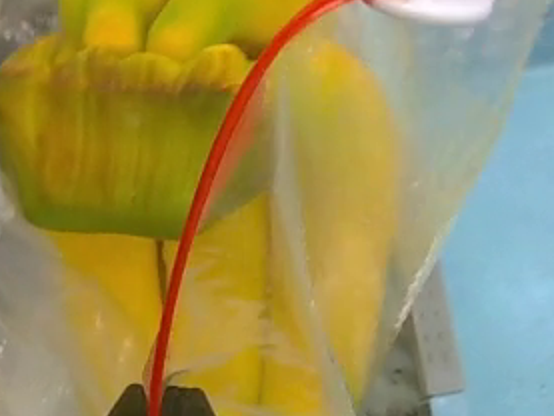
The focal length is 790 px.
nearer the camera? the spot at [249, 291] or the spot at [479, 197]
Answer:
the spot at [249, 291]
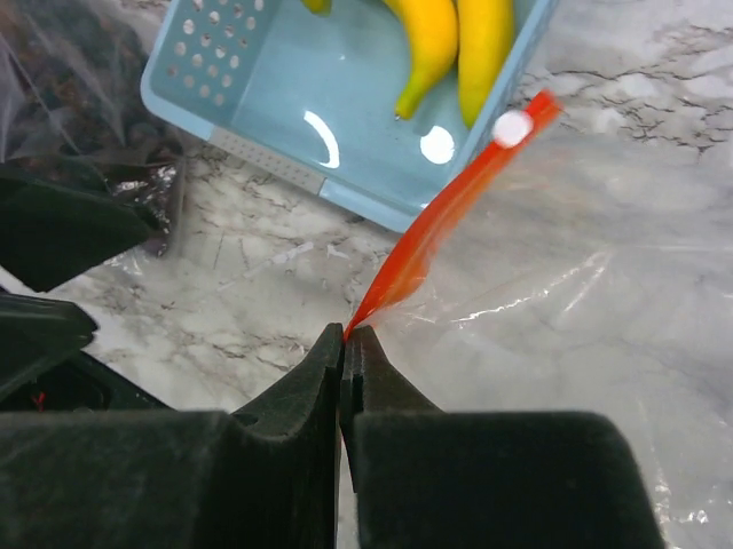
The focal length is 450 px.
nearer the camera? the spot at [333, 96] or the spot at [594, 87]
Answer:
the spot at [594, 87]
